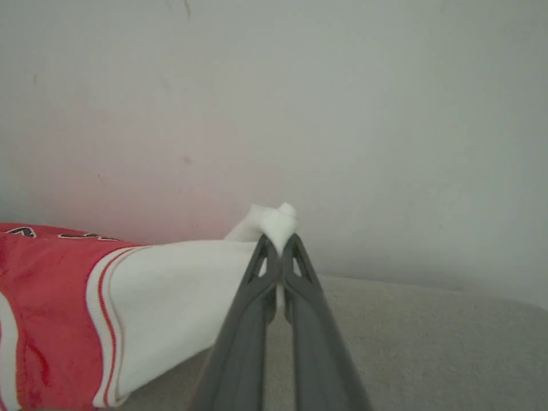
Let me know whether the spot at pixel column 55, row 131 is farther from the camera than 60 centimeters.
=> nope
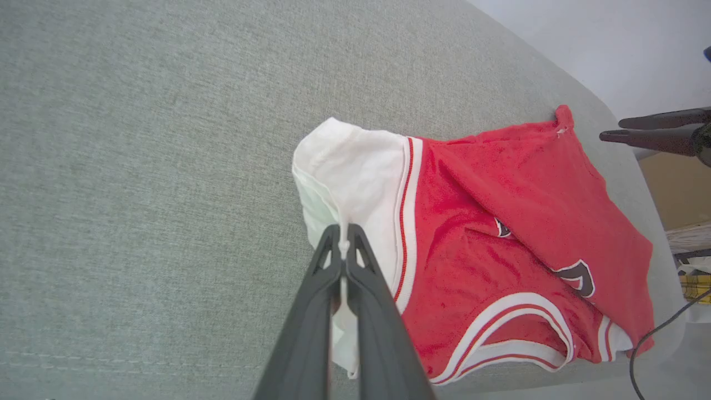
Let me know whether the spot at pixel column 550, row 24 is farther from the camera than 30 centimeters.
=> yep
